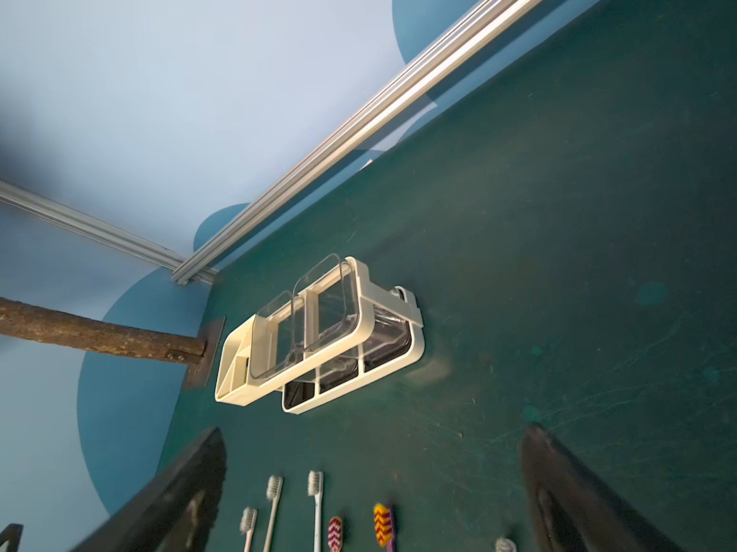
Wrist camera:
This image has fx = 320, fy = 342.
Determine if the handle located at 268,528 is positioned left of the end effector.
Yes
How deep is the handle located at 268,528 relative to the fingertips, in the gripper's pointing direction? Use cm. Just the number.
15.1
From the gripper's perspective, how far above or below its aim is the handle located at 268,528? Use cm.
down by 35.4
